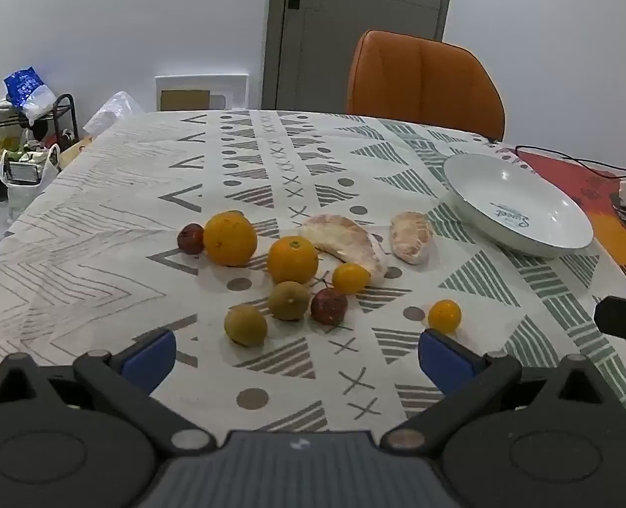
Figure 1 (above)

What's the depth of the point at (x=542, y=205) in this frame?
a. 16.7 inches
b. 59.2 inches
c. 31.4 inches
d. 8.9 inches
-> a
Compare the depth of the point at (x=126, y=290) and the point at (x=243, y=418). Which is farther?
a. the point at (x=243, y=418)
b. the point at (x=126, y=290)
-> b
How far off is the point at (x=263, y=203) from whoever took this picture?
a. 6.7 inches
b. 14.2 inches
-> b
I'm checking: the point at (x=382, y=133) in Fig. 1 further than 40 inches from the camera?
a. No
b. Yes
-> a
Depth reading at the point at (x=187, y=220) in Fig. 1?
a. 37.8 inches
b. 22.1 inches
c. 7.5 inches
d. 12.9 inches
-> d
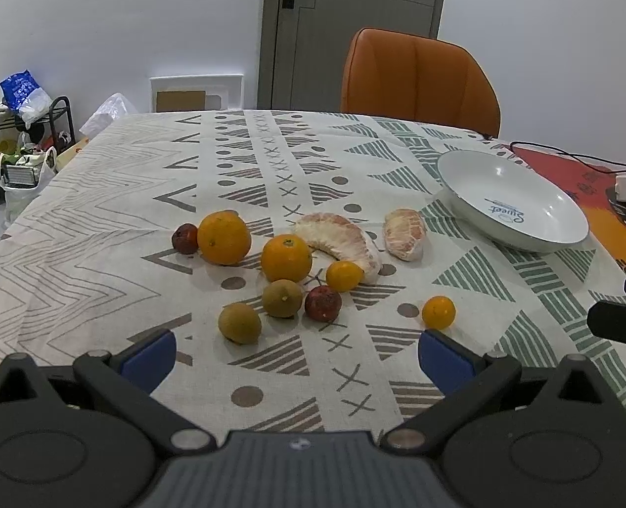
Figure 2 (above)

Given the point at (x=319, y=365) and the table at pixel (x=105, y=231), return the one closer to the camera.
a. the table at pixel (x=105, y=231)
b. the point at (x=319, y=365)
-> b
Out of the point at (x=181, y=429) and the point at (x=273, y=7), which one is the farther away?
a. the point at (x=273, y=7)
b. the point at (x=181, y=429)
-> a
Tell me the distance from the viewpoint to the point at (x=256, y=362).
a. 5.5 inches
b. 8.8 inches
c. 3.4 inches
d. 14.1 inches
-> b
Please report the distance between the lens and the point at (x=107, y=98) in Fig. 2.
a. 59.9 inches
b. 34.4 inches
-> a
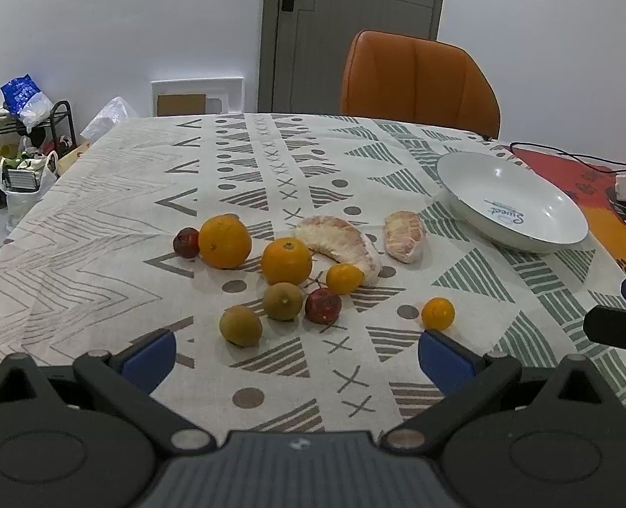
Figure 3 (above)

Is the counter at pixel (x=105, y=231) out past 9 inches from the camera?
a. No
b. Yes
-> b
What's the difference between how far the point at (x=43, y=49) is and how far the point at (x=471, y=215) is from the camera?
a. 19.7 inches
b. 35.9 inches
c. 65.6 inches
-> b
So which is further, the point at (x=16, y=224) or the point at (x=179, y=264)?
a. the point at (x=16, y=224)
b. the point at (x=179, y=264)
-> a
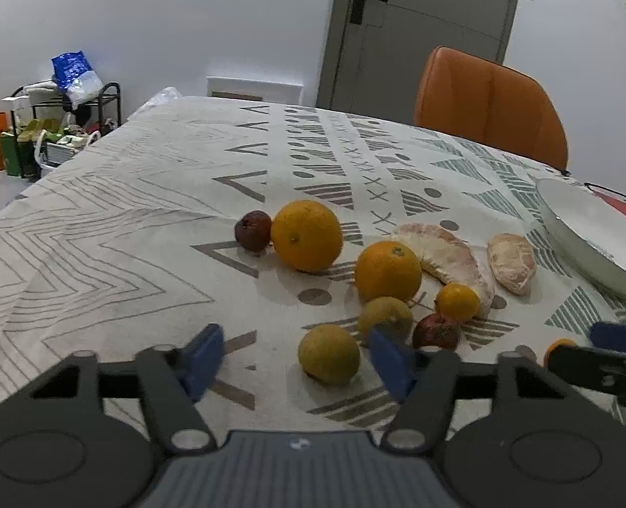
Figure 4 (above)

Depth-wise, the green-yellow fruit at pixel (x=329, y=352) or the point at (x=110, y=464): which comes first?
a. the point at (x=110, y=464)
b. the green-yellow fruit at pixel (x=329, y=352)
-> a
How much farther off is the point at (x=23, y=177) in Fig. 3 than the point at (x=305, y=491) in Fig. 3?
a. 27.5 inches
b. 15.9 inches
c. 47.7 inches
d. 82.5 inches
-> c
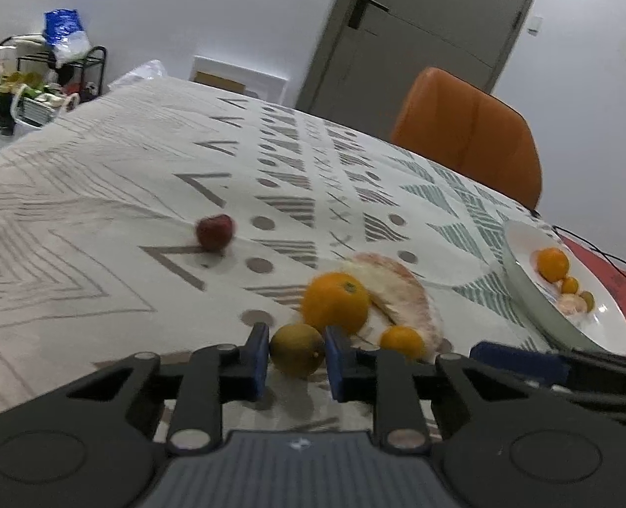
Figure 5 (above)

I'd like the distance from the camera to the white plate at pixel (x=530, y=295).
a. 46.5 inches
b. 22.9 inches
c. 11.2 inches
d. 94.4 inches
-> c
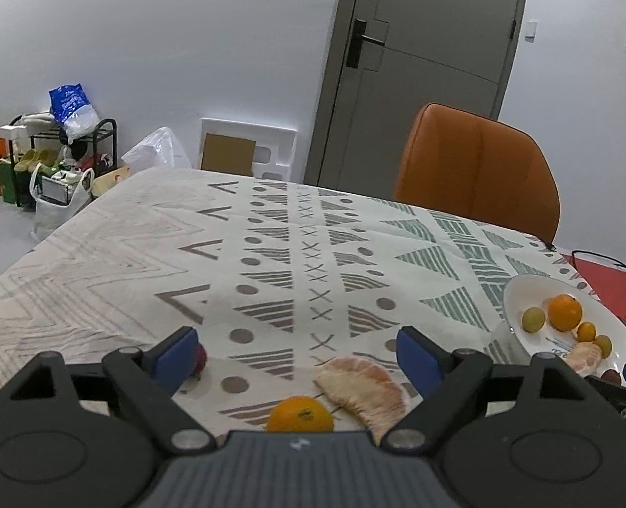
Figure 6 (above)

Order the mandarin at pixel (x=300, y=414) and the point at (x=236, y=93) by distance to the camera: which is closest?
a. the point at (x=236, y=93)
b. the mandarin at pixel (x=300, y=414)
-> b
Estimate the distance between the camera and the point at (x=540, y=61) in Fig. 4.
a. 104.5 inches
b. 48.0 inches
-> b
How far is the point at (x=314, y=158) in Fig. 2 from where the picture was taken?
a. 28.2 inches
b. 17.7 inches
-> b
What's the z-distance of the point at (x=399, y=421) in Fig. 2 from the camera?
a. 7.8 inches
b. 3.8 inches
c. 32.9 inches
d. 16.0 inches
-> a
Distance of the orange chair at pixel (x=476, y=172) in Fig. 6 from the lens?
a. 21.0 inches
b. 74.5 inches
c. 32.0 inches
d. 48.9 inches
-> c
